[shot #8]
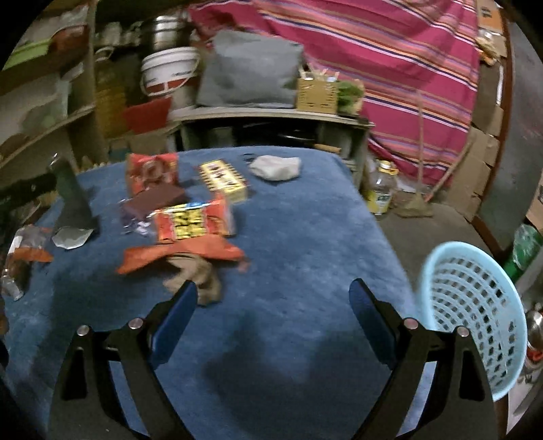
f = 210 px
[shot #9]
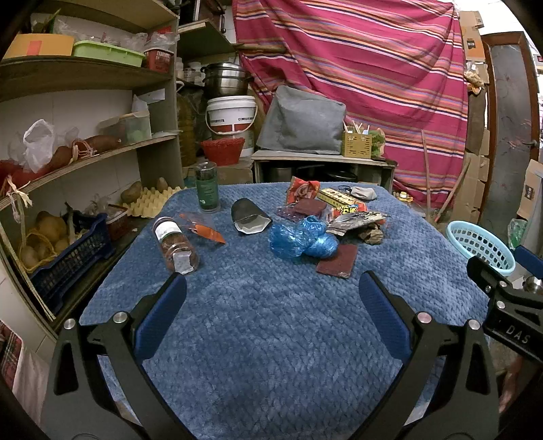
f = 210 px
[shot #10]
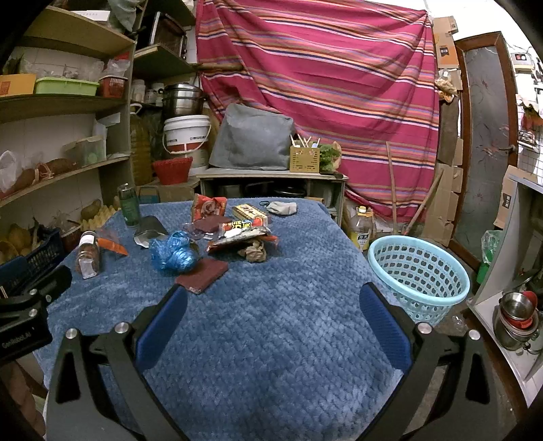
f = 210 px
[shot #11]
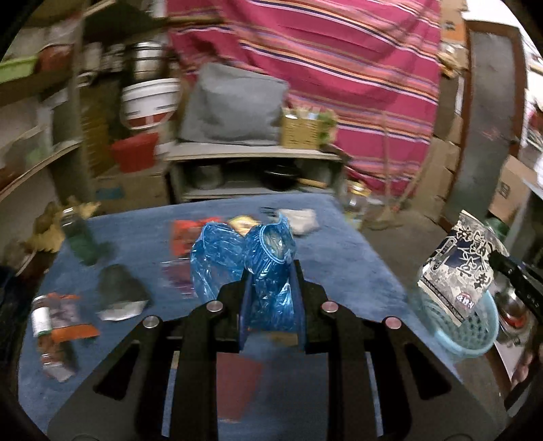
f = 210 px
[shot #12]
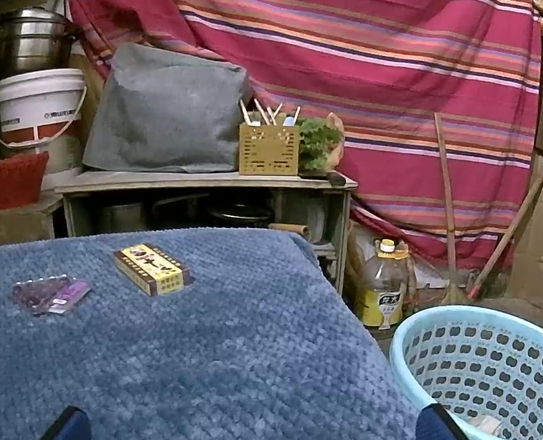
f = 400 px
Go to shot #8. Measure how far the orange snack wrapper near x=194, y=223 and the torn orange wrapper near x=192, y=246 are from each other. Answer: Estimated: 0.033m.
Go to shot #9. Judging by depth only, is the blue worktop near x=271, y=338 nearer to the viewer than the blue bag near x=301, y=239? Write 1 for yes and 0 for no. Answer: 1
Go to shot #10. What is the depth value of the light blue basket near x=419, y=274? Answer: The light blue basket near x=419, y=274 sits about 0.444m away.
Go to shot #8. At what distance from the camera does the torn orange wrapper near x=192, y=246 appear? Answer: 0.208m or so.
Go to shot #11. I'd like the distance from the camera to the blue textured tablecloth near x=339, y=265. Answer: Depth: 0.352m.
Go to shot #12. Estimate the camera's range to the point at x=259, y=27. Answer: Somewhere near 1.232m.
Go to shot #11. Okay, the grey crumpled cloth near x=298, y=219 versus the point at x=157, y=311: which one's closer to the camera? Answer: The point at x=157, y=311 is closer.
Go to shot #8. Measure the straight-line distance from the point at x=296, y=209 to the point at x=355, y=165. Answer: Looks like 0.639m.
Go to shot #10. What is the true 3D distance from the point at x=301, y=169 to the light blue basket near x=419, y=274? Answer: I get 0.758m.
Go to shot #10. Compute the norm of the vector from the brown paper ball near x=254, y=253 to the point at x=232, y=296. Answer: Approximately 0.098m.
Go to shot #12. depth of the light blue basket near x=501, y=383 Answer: Approximately 0.423m.
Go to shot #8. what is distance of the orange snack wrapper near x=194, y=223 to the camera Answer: It's 0.230m away.
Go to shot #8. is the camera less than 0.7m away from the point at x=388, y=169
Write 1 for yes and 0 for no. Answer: 0
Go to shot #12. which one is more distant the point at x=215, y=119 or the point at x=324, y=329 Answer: Probably the point at x=215, y=119.
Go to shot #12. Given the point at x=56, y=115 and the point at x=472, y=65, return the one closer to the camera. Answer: It looks like the point at x=56, y=115 is nearer.
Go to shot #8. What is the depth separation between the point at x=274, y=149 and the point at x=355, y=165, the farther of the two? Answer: About 0.348m.
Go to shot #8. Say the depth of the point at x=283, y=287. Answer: Roughly 0.190m from the viewpoint.
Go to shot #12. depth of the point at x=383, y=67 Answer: The camera is 1.331m from the point at x=383, y=67.
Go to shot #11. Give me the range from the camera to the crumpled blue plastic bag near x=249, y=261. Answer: Its depth is about 0.116m.
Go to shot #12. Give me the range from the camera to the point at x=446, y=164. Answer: Roughly 1.464m.
